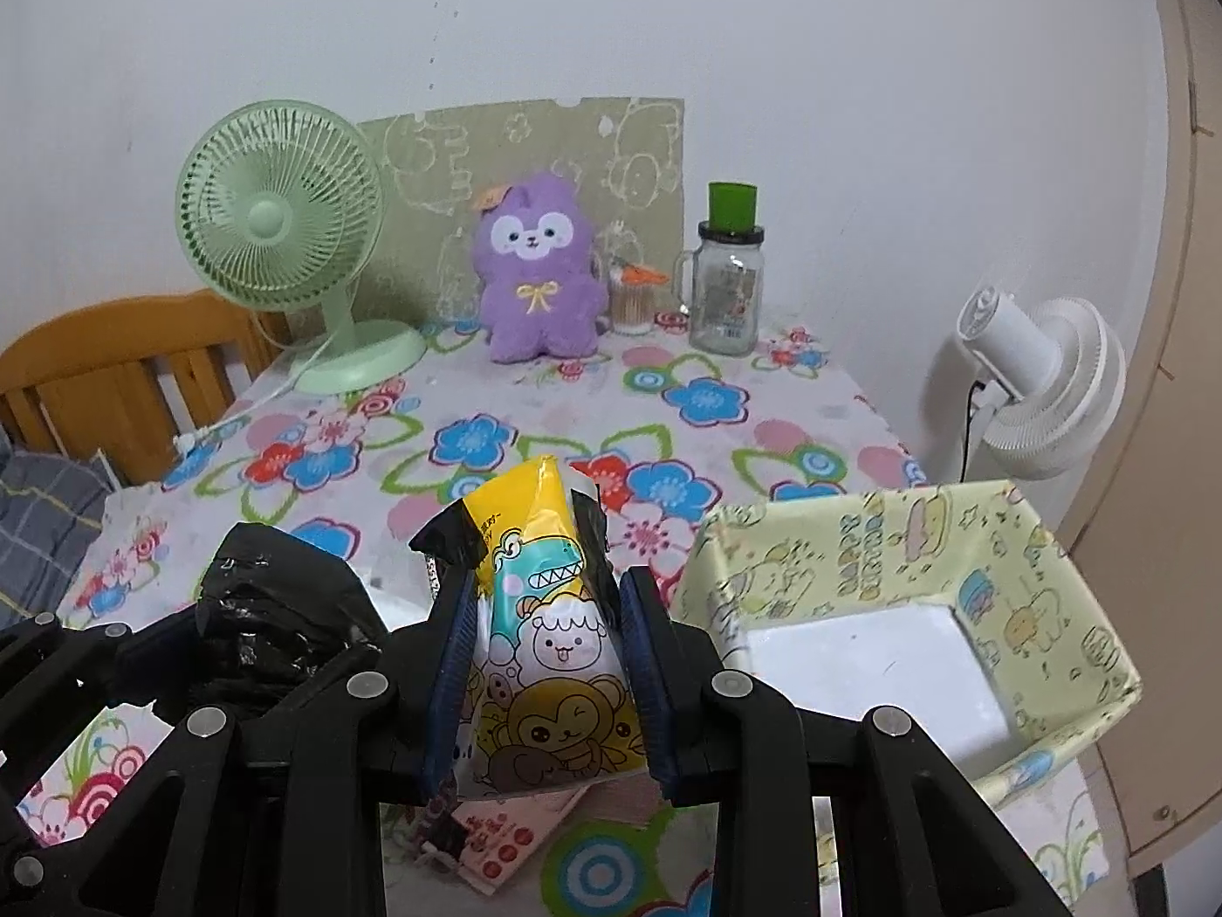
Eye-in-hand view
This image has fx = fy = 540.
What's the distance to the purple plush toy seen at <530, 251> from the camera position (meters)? around 0.55 m
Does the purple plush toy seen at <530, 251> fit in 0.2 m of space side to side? yes
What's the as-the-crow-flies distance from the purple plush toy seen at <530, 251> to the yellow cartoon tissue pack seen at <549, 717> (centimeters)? around 53 cm
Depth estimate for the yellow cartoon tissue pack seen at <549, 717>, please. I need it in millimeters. around 97 mm
